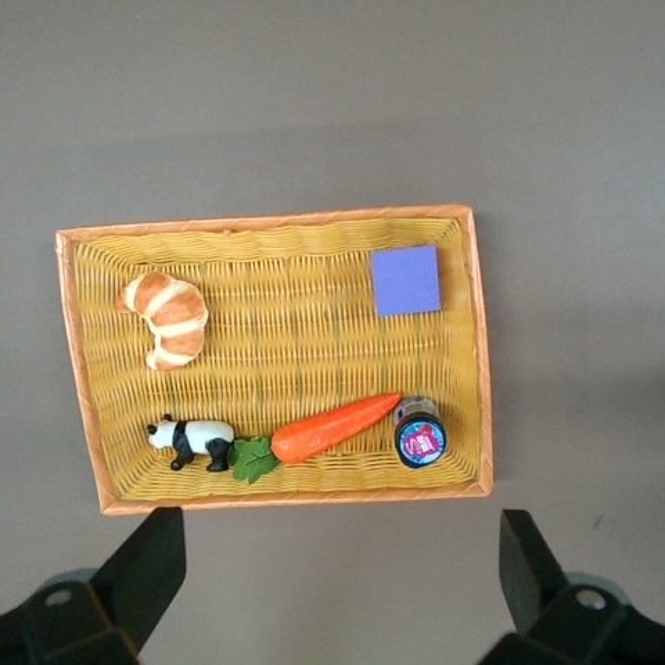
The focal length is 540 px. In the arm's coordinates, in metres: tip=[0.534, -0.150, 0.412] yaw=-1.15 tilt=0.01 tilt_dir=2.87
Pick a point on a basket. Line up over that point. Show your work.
Basket: at (298, 342)
Going straight down, the gripper lands at: (368, 361)
Offset right in the picture: about -0.073 m
Offset up in the picture: about 0.020 m
Picture right, in the arm's axes = (cos(yaw), sin(yaw)) = (cos(-1.15), sin(-1.15)) = (0.408, -0.913)
Picture up, in the arm's axes = (-sin(yaw), cos(yaw)) = (0.913, 0.408)
Move = offset right * picture right + offset up * picture up = -0.073 * (0.408, -0.913) + 0.020 * (0.913, 0.408) = (-0.012, 0.075) m
Target = tip + move = (0.534, -0.150) + (-0.012, 0.075) = (0.522, -0.075) m
Length of the move = sqrt((-0.012)^2 + 0.075^2) = 0.076 m
Lined up before the move (within 0.02 m)? 0.076 >= 0.02, so no
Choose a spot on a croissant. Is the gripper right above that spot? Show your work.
Croissant: at (169, 304)
Going straight down, the gripper lands at: (368, 361)
Offset right in the picture: about -0.190 m
Offset up in the picture: about 0.064 m
Picture right, in the arm's axes = (cos(yaw), sin(yaw)) = (cos(-1.15), sin(-1.15)) = (0.408, -0.913)
Picture up, in the arm's axes = (-sin(yaw), cos(yaw)) = (0.913, 0.408)
Move = offset right * picture right + offset up * picture up = -0.190 * (0.408, -0.913) + 0.064 * (0.913, 0.408) = (-0.019, 0.200) m
Target = tip + move = (0.534, -0.150) + (-0.019, 0.200) = (0.515, 0.050) m
Length of the move = sqrt((-0.019)^2 + 0.200^2) = 0.201 m
Lined up (within 0.02 m)? 0.201 >= 0.02, so no
